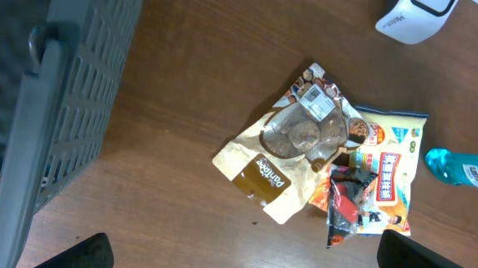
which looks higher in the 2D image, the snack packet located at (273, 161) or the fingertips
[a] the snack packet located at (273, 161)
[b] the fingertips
a
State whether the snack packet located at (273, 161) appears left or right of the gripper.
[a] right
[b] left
a
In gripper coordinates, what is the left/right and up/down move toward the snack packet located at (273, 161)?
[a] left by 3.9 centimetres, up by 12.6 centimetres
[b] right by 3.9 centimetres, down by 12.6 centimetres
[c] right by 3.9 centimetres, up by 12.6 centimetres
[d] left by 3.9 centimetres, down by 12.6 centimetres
b
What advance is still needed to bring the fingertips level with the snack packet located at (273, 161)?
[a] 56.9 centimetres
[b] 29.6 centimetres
b
